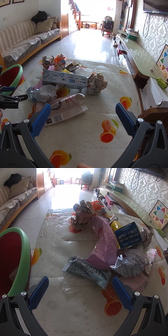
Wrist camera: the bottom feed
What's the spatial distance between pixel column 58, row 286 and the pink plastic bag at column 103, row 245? 4.7 inches
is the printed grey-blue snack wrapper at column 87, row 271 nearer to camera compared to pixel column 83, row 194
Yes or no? Yes
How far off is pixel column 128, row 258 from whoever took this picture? 4.9 inches
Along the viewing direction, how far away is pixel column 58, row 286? 5.4 inches
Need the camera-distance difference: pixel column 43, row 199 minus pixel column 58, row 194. -9.5 inches
